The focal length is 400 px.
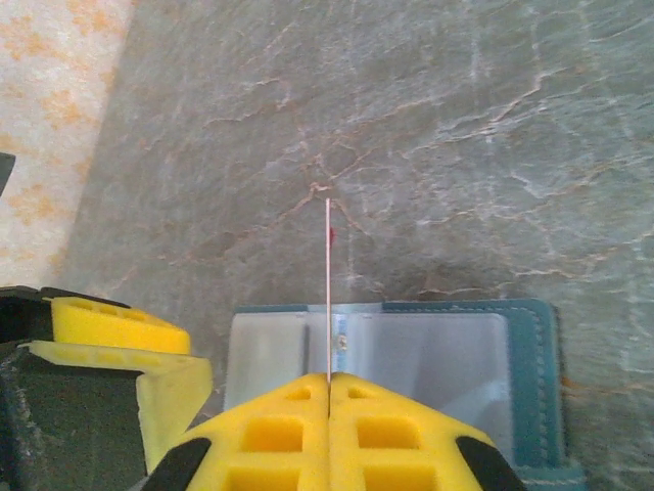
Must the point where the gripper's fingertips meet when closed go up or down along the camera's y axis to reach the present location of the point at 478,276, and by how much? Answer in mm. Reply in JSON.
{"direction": "up", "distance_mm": 24}

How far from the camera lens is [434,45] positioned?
0.537 feet

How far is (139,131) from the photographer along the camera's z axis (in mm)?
403

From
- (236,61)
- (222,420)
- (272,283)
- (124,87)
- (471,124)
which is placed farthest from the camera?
(124,87)

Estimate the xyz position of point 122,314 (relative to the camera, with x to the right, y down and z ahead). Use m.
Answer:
(-0.100, 0.034, 0.189)

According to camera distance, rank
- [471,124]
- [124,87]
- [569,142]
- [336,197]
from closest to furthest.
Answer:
[569,142], [471,124], [336,197], [124,87]

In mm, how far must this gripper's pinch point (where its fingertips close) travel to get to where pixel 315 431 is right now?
28

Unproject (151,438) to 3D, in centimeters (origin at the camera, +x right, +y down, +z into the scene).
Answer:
(-6.0, 6.5, 13.2)

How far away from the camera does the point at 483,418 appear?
0.118 meters

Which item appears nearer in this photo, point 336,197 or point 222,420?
point 222,420

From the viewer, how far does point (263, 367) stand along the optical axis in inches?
7.59

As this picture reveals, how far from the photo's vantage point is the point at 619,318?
103 millimetres

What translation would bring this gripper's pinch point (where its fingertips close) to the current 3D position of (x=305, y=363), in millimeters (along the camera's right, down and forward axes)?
(-12, 17, 80)

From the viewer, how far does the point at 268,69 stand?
0.825ft

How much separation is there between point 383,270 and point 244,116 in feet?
0.519

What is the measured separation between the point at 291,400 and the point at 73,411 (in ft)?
0.269

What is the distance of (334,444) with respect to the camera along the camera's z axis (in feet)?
0.203

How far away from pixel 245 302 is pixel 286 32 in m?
0.166

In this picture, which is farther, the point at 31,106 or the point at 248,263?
the point at 31,106

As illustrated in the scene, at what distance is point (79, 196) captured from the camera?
0.595m

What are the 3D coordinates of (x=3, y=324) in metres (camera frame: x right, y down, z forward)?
(-0.134, 0.034, 0.162)

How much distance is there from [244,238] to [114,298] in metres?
0.198

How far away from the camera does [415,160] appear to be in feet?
0.521

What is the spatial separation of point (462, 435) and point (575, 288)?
0.070m

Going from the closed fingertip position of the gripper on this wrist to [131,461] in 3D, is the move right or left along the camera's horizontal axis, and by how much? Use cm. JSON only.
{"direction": "left", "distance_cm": 6.5}

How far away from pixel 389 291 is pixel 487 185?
5.2 cm

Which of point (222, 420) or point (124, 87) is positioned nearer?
point (222, 420)
